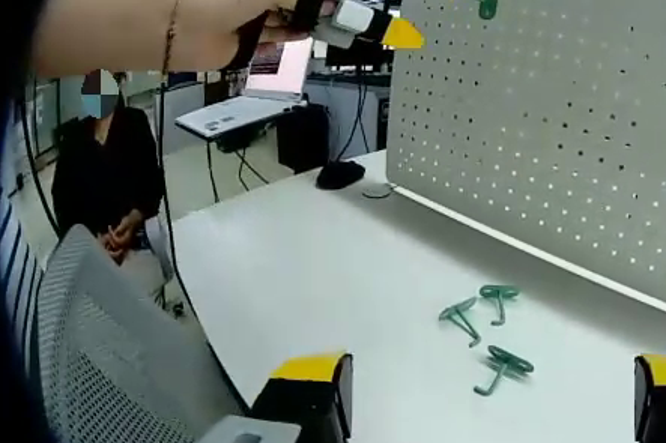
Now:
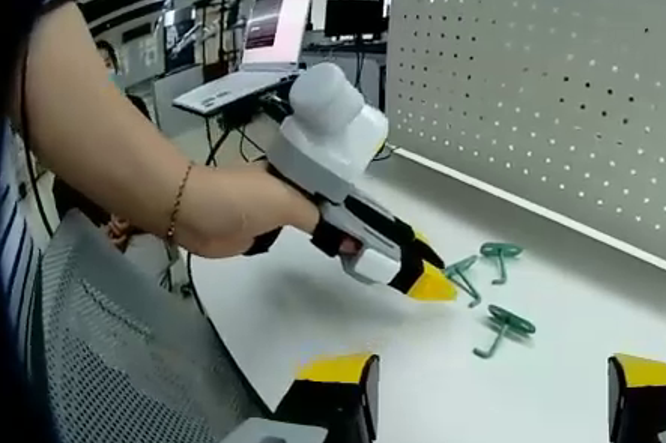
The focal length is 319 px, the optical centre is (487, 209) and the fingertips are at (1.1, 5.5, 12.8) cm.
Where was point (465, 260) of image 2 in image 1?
[465, 301]
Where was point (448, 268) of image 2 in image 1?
[449, 308]
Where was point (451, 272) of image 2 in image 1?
[451, 312]
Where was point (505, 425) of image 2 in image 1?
out of view
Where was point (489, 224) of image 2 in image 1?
[488, 268]
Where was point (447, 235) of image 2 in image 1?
[447, 277]
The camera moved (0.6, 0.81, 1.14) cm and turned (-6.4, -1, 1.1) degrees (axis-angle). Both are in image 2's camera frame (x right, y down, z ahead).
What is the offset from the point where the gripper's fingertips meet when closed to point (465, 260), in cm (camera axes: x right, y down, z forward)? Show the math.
Match in image 1: (465, 301)
Lens distortion: small
With the camera's turn undone = (465, 301) rotated by (6.4, 1, -1.1) degrees = (472, 264)
Parallax in x = 472 - 465 = 7 px, too small to triangulate
Depth by eye: about 31.0 cm
Right of the camera = (x - centre x) * depth / focal length = (465 - 487) * 31.0 / 319 = -2.1 cm
Down from the camera = (y - centre y) * depth / focal length = (260 - 209) * 31.0 / 319 = 5.0 cm
From the fingertips = (right, down, depth) - fingertips = (-2.1, 5.0, 31.0) - (1.1, 5.5, 12.8) = (-3.2, -0.5, 18.2) cm
Between the fingers? no
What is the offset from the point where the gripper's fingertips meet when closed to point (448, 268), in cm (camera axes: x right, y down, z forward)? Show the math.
Match in image 1: (449, 308)
Lens distortion: small
With the camera's turn undone = (449, 308) rotated by (6.4, 1, -1.1) degrees = (457, 271)
Parallax in x = 457 - 448 = 9 px, too small to triangulate
Depth by eye: about 30.3 cm
Right of the camera = (x - centre x) * depth / focal length = (448 - 487) * 30.3 / 319 = -3.7 cm
Down from the camera = (y - centre y) * depth / focal length = (268 - 209) * 30.3 / 319 = 5.6 cm
From the fingertips = (right, down, depth) - fingertips = (-3.7, 5.6, 30.3) - (1.1, 5.5, 12.8) = (-4.8, 0.1, 17.5) cm
Between the fingers? no
